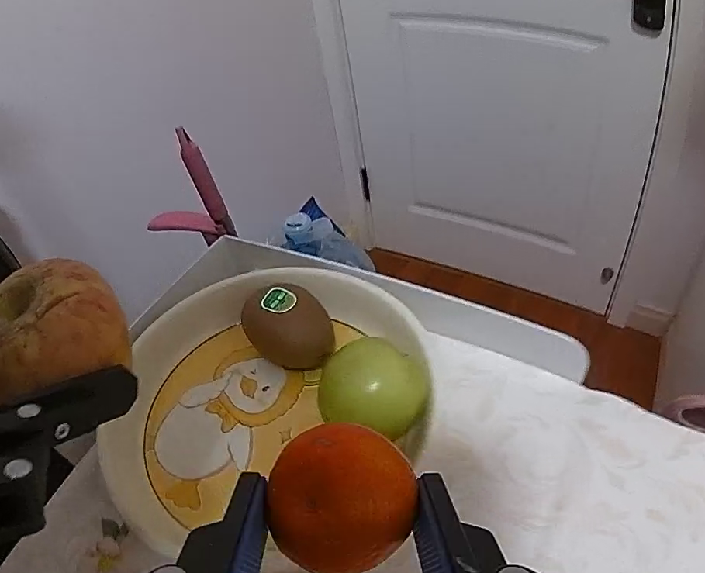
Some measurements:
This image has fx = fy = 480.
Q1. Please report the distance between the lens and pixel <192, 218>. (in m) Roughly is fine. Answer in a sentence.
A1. In camera coordinates, pixel <192, 218> has a depth of 0.53 m.

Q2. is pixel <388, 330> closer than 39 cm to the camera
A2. yes

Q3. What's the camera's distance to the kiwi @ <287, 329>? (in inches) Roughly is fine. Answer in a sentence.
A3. Relative to the camera, the kiwi @ <287, 329> sits at a depth of 11 in.

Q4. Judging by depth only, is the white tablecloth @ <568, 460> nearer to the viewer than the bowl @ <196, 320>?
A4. yes

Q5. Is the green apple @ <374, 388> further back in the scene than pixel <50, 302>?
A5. yes

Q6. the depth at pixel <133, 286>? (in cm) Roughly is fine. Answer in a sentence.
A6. The distance from the camera to pixel <133, 286> is 83 cm.

